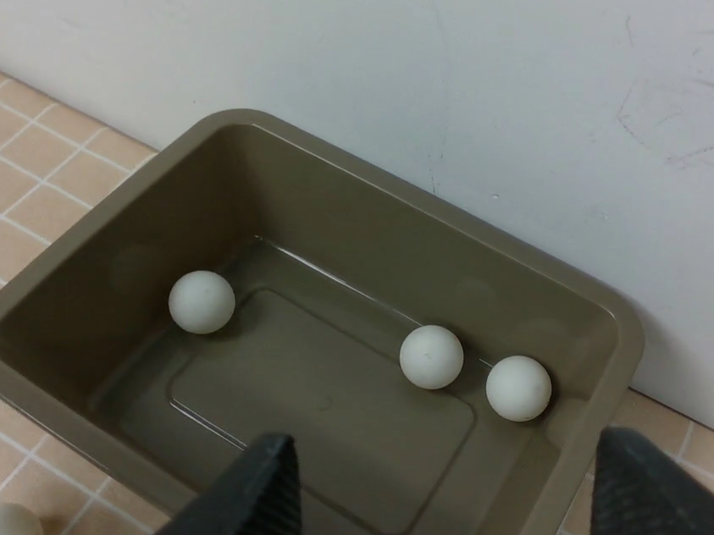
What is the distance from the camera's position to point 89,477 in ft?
1.523

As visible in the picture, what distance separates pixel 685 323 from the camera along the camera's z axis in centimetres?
43.8

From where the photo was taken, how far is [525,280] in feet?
1.482

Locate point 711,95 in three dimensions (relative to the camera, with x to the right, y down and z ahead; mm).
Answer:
(156, -76, 331)

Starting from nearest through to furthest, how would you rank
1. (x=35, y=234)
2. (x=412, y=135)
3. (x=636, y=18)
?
(x=636, y=18)
(x=412, y=135)
(x=35, y=234)

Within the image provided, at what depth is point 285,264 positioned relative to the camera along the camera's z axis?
558 mm

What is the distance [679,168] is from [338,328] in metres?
0.250

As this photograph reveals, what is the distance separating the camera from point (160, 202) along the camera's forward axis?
491 mm

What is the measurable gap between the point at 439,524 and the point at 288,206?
0.766ft

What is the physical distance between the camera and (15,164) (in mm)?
616

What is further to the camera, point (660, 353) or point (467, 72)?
point (660, 353)

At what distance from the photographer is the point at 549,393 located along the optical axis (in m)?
0.468

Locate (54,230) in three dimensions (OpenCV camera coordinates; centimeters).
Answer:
(-21.6, -2.6, 57.7)

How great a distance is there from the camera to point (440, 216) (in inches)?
18.24

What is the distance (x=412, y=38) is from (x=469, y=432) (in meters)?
0.240

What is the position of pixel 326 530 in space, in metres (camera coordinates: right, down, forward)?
(-0.017, 0.152, 0.443)

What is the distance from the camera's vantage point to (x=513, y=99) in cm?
39.5

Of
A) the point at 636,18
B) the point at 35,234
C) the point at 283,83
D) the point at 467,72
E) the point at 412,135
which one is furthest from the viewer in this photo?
the point at 35,234

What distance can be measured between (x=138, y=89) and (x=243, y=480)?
53.1 centimetres

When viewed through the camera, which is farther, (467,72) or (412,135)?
(412,135)

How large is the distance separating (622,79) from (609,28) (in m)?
0.026

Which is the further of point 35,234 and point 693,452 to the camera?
point 35,234

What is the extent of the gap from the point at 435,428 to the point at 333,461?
0.067m
